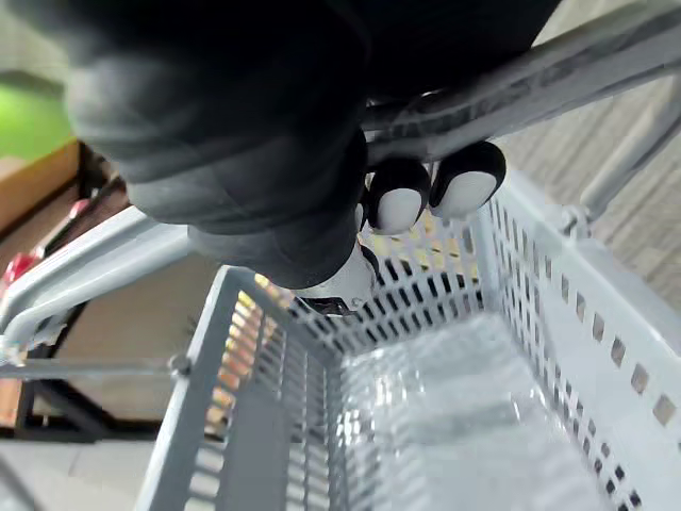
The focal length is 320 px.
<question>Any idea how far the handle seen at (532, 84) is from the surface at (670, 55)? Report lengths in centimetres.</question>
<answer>3.6 cm</answer>
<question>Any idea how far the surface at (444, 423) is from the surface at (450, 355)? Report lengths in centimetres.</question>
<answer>6.9 cm</answer>
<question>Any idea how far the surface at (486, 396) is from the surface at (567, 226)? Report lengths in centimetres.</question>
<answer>20.5 cm</answer>
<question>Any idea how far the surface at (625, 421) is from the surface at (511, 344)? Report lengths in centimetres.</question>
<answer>17.5 cm</answer>
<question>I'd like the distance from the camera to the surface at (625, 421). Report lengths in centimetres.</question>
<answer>15.5 cm</answer>
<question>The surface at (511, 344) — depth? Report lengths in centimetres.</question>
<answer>32.5 cm</answer>
